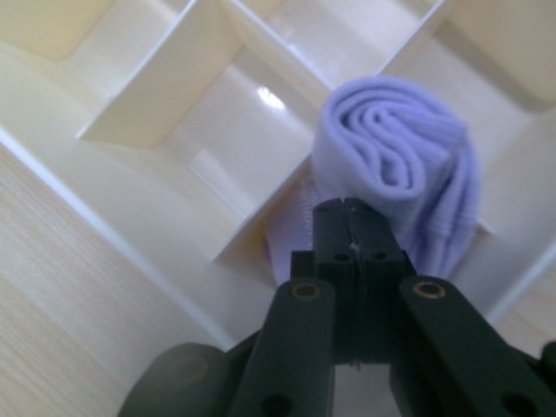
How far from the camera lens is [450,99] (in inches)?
5.85

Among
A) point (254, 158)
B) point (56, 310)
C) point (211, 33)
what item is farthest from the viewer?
point (56, 310)

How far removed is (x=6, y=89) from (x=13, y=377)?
14.1 cm

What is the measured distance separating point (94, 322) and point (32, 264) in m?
0.04

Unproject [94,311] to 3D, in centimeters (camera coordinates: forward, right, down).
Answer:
(17.8, -8.3, 4.7)

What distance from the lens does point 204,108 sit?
163 millimetres

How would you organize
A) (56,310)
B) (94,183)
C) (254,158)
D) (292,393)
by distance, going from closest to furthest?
(292,393) → (94,183) → (254,158) → (56,310)

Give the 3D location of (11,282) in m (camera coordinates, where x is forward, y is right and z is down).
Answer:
(0.184, -0.122, 0.034)

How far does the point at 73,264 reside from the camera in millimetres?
179

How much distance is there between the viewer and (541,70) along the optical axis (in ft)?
0.42

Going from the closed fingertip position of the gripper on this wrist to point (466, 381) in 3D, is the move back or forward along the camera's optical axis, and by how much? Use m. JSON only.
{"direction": "back", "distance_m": 0.064}

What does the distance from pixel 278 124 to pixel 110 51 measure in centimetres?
8.0

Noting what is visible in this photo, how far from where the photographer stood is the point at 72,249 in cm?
17.9

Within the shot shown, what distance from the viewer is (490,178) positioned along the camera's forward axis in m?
0.14

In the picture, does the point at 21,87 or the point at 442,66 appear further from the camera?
the point at 442,66

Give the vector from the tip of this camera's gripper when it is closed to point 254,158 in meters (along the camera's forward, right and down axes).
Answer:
(0.050, -0.028, -0.027)

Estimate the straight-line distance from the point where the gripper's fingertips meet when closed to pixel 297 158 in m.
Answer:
0.06

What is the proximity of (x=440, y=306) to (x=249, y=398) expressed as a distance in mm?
36

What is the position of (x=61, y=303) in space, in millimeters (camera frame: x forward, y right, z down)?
(181, -98, 43)

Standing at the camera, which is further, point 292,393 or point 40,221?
point 40,221

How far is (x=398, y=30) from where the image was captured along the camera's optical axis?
0.15 metres

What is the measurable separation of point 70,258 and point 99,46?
9.5 centimetres

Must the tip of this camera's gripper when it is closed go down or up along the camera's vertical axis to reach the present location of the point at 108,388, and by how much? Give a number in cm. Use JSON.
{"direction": "down", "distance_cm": 7.6}

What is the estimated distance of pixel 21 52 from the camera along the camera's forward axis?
0.15 metres

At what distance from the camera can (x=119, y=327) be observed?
17.7 cm

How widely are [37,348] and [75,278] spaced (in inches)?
1.50

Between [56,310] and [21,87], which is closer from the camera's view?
[21,87]
